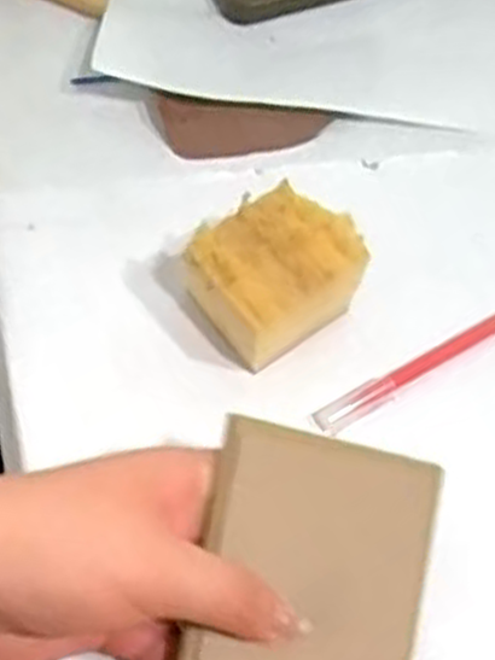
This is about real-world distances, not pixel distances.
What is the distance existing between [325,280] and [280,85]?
153 mm

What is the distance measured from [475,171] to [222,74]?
14.4 cm

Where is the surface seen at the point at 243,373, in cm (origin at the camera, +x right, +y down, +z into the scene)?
(-0.2, 2.0, 43.3)

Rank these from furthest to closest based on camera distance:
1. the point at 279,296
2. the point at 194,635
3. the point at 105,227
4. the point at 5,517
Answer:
the point at 105,227 → the point at 279,296 → the point at 194,635 → the point at 5,517

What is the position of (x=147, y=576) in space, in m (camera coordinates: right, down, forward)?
(-0.032, 0.078, 0.295)

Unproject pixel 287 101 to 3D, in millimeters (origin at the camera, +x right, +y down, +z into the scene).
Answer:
(21, -120, 504)

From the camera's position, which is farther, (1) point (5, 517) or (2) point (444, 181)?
(2) point (444, 181)

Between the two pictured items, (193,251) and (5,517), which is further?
(193,251)

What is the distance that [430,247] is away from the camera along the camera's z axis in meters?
0.47

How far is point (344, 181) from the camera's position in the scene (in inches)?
19.12

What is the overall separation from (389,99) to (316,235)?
5.33 inches

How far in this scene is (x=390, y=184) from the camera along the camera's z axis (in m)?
0.49

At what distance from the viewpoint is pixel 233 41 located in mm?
536

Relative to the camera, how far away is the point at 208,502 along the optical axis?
13.03 inches

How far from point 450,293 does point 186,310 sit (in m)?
0.12

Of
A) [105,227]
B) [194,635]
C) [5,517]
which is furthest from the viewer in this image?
[105,227]

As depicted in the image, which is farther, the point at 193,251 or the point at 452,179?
the point at 452,179

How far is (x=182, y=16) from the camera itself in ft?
1.78

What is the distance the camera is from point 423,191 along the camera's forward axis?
48.8cm

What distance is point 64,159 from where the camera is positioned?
487 mm

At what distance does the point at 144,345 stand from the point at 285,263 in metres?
0.08

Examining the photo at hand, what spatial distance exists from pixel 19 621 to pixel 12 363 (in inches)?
6.29

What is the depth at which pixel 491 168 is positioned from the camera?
49.7cm
